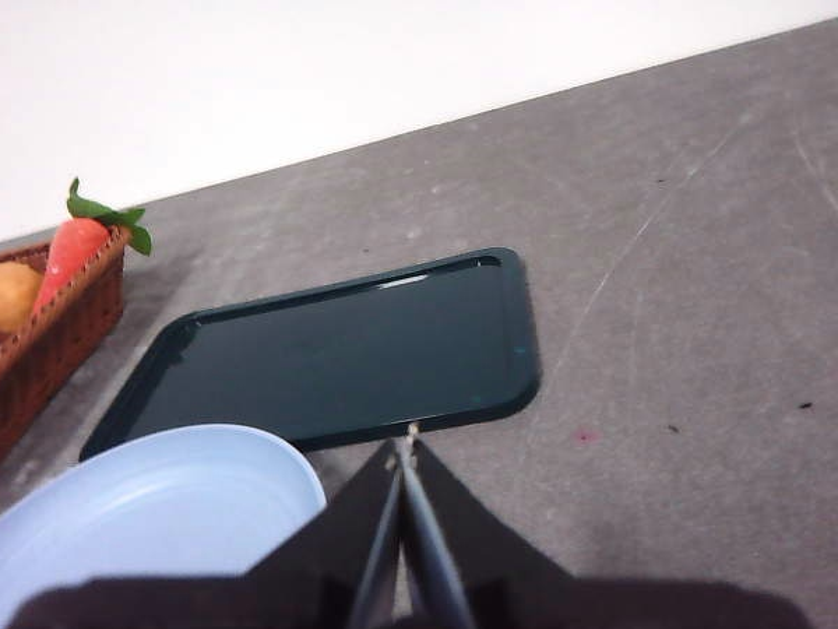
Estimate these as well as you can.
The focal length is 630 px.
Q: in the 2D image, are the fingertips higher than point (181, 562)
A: yes
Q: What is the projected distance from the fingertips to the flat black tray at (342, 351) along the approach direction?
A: 24.3 centimeters
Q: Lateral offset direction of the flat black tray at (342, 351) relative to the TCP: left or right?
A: left
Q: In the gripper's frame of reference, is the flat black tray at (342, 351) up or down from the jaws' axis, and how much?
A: 7.8 centimeters down
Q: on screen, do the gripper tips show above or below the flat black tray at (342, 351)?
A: below
